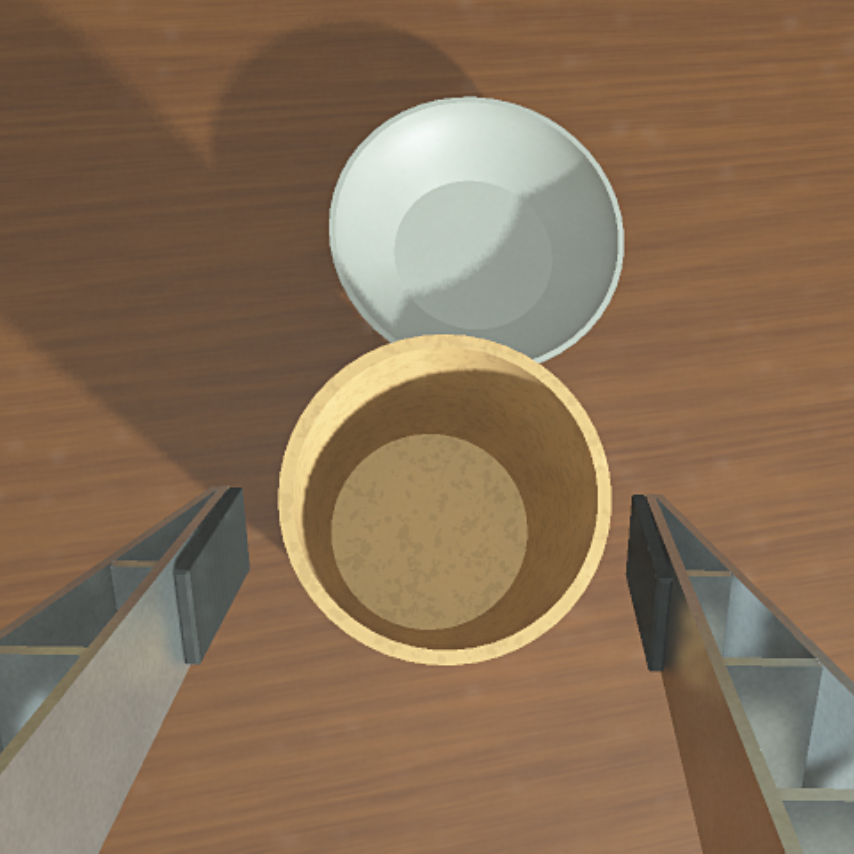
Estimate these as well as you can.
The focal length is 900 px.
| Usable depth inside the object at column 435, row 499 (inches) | 3 |
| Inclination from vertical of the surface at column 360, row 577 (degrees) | 90 |
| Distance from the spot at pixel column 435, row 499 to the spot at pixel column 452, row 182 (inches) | 4 |
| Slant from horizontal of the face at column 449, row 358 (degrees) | 89 |
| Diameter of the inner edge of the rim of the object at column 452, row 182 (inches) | 3 |
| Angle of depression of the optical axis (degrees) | 77 |
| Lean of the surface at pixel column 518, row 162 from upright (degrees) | 53 |
